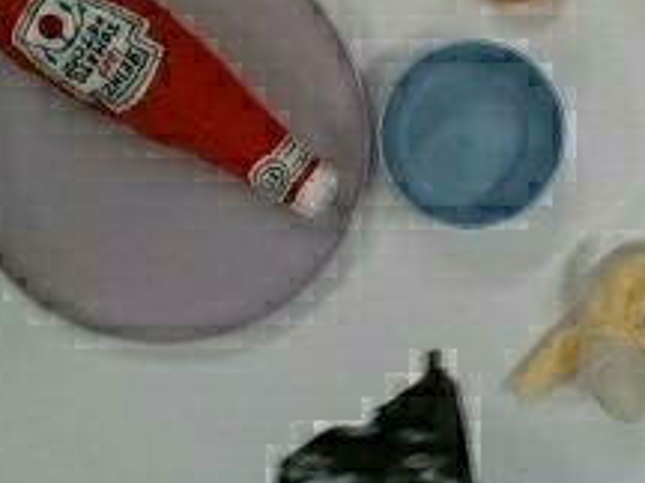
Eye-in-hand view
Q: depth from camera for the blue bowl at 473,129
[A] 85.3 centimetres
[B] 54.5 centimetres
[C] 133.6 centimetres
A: [B]
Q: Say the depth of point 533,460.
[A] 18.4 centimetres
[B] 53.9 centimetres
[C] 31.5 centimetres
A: [B]
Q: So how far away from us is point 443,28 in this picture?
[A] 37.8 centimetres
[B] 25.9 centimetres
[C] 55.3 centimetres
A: [C]
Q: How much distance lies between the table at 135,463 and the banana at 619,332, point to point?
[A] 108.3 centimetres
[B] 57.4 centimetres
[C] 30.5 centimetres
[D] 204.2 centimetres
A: [C]
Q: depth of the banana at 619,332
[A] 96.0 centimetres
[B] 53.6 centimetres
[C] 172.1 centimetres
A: [B]
